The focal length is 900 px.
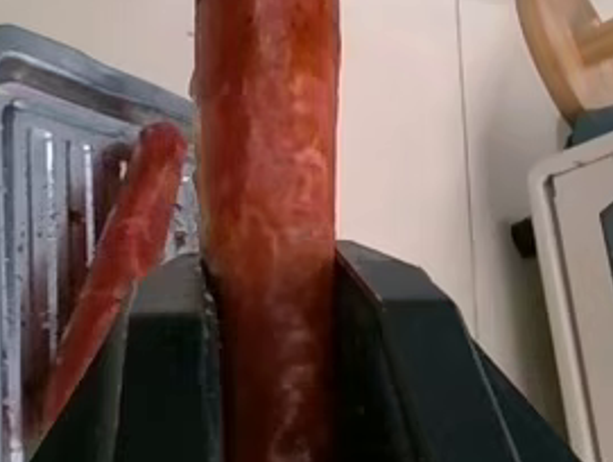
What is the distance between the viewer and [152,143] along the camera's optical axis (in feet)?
0.718

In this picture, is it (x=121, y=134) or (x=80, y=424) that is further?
(x=121, y=134)

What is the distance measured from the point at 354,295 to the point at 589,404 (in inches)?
11.79

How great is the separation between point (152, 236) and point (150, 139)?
2.9cm

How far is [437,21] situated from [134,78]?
0.237m

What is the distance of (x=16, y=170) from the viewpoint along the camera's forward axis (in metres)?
0.197

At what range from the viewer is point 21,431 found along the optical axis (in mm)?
177

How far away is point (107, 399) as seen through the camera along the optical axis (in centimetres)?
6.7

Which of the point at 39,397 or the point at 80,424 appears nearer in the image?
the point at 80,424

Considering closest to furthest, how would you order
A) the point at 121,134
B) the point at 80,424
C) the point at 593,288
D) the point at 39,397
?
the point at 80,424 → the point at 39,397 → the point at 121,134 → the point at 593,288

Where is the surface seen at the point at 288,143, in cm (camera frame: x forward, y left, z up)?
(8.9, 0.2, 0.9)

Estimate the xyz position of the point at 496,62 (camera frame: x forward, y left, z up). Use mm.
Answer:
(474, -99, 89)

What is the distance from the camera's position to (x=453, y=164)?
1.296 ft

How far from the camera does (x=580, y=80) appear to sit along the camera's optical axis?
540mm

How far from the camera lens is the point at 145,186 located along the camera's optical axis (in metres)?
0.211

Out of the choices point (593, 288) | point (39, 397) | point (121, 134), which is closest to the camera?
point (39, 397)

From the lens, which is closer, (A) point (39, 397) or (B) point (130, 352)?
(B) point (130, 352)

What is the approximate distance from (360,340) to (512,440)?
0.64 inches

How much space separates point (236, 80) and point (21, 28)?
0.435ft

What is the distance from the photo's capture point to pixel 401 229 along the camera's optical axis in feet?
1.115

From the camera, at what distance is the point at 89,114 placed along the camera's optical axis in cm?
22.1

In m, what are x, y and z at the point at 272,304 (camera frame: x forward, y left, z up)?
(0.086, 0.003, -0.007)
